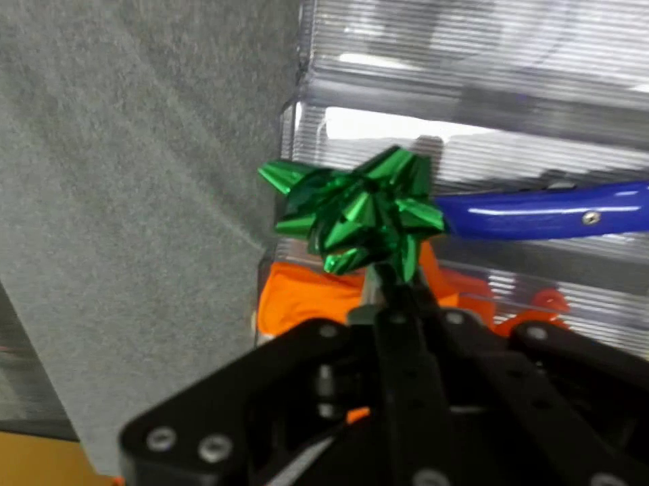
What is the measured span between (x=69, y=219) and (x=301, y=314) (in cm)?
25.9

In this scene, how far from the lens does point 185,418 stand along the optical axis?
89mm

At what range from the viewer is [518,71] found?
289 millimetres

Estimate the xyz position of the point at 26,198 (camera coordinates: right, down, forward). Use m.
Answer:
(-0.252, -0.038, 0.414)

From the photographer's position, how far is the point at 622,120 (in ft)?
0.95

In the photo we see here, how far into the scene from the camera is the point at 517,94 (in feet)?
0.97

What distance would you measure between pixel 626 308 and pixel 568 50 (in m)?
0.15

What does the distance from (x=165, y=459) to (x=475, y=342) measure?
7.4 centimetres

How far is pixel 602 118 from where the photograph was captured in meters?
0.29

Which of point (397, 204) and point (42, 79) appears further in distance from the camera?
point (42, 79)

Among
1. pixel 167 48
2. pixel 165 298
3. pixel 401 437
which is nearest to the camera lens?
pixel 401 437

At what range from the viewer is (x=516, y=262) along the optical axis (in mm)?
289

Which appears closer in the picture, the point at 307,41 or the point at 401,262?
the point at 401,262

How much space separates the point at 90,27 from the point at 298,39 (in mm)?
143

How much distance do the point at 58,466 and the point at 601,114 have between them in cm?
185.0

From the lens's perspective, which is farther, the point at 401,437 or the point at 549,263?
the point at 549,263

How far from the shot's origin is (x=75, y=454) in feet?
5.43

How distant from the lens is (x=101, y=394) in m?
0.53

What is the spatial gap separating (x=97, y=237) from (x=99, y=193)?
4.5 centimetres

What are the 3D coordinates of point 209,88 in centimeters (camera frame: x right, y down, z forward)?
(-7.8, -10.5, 33.5)

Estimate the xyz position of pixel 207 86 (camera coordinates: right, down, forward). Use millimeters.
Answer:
(-80, -106, 335)

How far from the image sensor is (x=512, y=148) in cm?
28.9

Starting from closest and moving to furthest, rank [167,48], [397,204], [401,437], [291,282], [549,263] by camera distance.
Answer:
[401,437] < [397,204] < [291,282] < [549,263] < [167,48]
